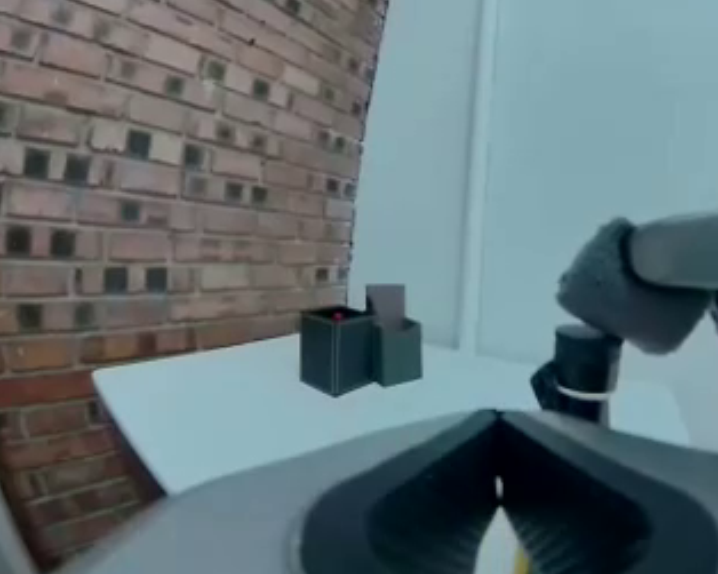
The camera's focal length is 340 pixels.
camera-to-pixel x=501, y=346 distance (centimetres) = 69.7
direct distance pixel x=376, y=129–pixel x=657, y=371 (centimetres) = 90.6
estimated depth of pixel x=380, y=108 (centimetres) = 89.9
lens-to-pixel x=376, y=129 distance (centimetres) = 91.2
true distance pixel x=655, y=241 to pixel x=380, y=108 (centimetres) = 93.8
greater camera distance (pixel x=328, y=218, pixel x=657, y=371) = pixel x=328, y=218
